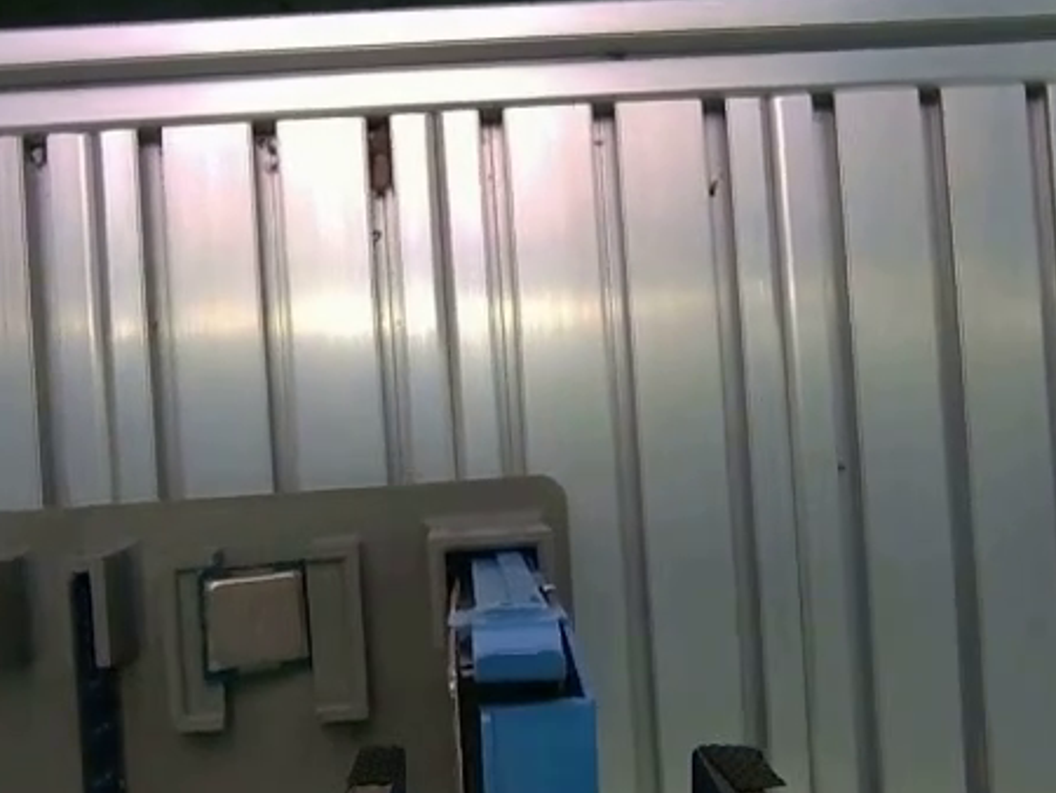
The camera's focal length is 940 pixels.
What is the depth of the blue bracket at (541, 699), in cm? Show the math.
True size ≈ 2.1 cm
Edge pixels: (479, 710), (590, 692)
Size in the image = sqrt((590 - 479)^2 + (710 - 692)^2) = 112 px
Depth = focal length * true size / size in the image = 940 * 2.1 / 112 = 17.6 cm
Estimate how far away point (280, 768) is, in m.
0.315
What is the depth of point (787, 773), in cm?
33.1
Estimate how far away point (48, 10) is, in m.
1.155
